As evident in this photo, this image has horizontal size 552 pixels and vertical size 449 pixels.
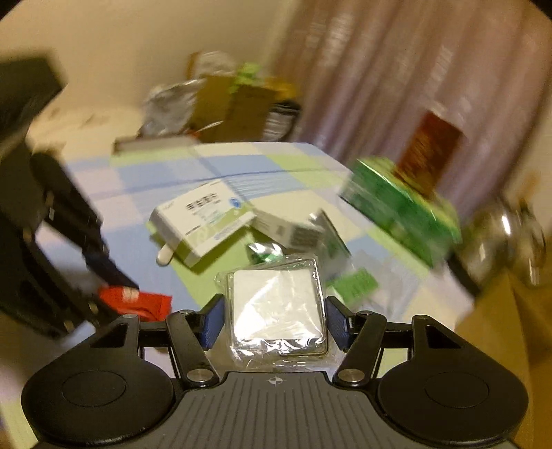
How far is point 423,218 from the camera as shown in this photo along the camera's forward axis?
1.397 ft

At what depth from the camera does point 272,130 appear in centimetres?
148.9

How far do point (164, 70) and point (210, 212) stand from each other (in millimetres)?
1647

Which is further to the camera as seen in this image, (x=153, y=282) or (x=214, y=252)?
(x=214, y=252)

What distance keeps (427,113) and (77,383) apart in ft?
1.91

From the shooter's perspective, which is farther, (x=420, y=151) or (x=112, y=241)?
(x=420, y=151)

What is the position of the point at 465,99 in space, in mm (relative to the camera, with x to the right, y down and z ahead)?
(1054, -766, 967)

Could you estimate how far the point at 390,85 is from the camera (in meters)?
1.18

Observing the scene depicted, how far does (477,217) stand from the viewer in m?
0.44

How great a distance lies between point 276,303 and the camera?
12.5 centimetres

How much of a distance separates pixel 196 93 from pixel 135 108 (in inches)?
27.20

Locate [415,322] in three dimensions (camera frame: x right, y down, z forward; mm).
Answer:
(51, 30, 80)

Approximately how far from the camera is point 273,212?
393 millimetres

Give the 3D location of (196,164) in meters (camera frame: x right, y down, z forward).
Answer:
(-0.134, -0.131, 0.430)

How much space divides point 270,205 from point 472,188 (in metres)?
1.29

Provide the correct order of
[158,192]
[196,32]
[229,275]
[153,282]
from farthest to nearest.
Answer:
[196,32]
[158,192]
[153,282]
[229,275]

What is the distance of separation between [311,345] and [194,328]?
53mm

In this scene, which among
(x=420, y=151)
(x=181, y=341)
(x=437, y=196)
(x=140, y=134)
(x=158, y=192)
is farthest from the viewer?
(x=140, y=134)

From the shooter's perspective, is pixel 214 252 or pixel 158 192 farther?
pixel 158 192

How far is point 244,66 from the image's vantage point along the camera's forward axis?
128.1 cm

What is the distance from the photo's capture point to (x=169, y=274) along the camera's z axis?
0.764 ft

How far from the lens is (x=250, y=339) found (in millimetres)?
112

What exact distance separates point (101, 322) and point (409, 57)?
1676 mm
